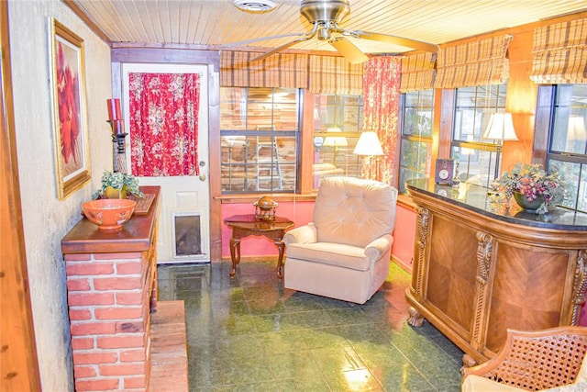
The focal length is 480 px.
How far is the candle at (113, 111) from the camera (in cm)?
294.9
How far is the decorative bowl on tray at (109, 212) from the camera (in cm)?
230.9
